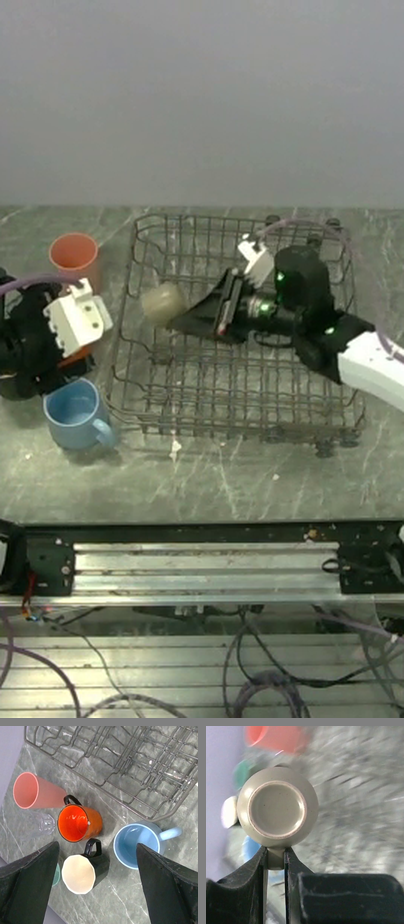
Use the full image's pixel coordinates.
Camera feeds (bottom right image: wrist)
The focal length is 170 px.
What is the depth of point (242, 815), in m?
0.120
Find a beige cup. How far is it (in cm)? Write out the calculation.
Location: (278, 810)
Endpoints: (241, 789), (305, 837)
Size in the image = sqrt((305 - 241)^2 + (837 - 789)^2) = 80 px
True size: about 5.8 cm
Depth = focal length * true size / size in the image = 170 * 5.8 / 80 = 12.3 cm
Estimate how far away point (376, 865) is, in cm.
28.8
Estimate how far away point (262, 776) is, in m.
0.115
